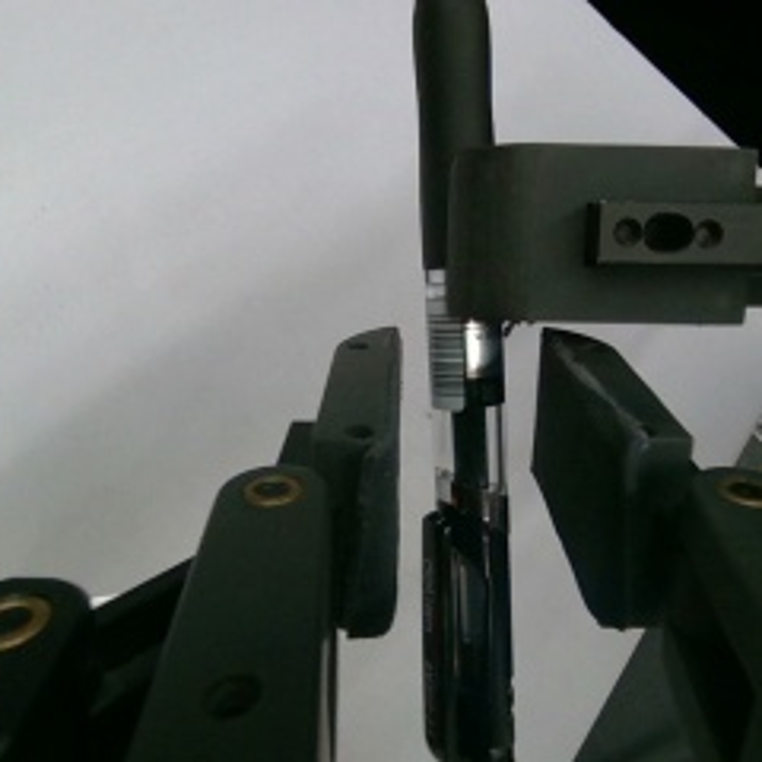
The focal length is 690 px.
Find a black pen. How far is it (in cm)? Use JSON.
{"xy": [465, 563], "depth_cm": 10.6}
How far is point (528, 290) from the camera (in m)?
0.09
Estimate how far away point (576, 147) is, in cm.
8.4
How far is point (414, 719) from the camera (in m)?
0.23
